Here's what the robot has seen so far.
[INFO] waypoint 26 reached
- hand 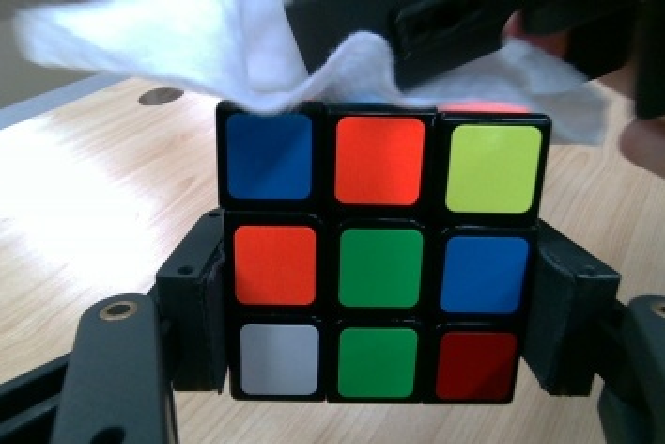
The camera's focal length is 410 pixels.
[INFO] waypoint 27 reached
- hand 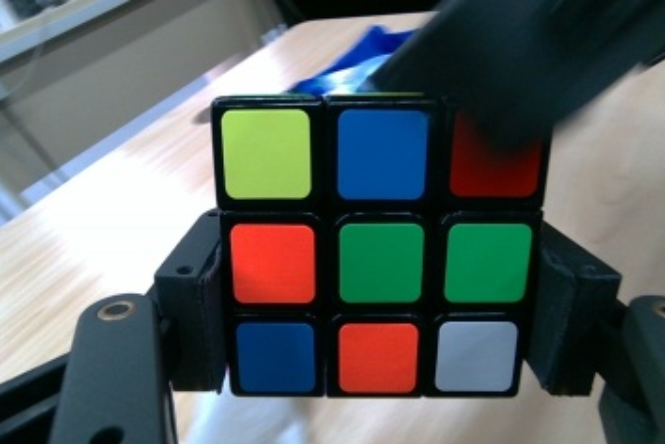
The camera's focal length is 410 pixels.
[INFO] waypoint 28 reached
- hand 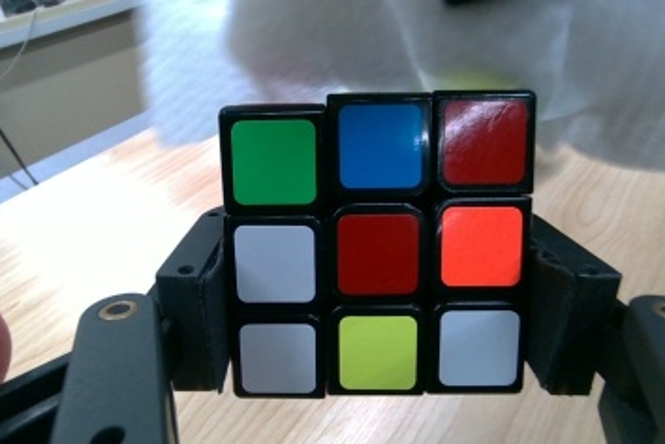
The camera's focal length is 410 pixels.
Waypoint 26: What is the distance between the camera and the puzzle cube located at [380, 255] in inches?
About 3.2 in

